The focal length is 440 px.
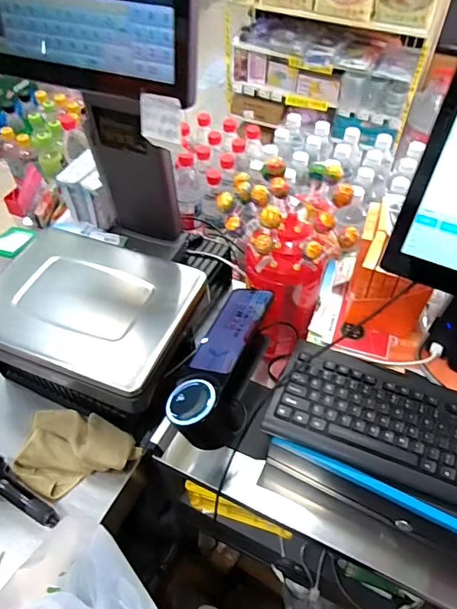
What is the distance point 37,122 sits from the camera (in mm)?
1267

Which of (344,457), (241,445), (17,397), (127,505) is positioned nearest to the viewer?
(344,457)

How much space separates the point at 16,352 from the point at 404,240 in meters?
0.586

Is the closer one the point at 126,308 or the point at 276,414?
the point at 276,414

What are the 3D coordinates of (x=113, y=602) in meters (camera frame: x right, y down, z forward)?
(-0.107, 0.274, 0.371)

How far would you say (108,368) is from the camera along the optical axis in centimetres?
75.3

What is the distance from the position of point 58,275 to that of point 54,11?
34.0 cm

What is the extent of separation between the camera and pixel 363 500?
1.936 ft

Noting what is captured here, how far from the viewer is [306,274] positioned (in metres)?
0.687

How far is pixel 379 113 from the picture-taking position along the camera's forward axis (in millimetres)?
2477

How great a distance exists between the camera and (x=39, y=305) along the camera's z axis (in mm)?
714

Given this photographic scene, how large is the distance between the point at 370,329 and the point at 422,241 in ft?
0.744

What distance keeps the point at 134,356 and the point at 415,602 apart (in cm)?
62.7

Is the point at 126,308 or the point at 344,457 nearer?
the point at 344,457

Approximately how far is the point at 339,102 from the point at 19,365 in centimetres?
236.7

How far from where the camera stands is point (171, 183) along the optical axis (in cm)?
76.3

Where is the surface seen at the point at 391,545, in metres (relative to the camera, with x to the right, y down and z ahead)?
(0.238, 0.352, 0.604)

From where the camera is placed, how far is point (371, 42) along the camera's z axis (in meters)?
2.505

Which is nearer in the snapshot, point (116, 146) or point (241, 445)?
point (241, 445)

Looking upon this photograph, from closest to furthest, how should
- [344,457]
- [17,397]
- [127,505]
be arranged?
[344,457]
[127,505]
[17,397]

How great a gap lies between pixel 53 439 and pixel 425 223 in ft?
2.079

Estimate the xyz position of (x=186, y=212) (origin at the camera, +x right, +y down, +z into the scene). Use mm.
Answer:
(-94, -195, 1022)

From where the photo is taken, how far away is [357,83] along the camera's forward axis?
2429 mm
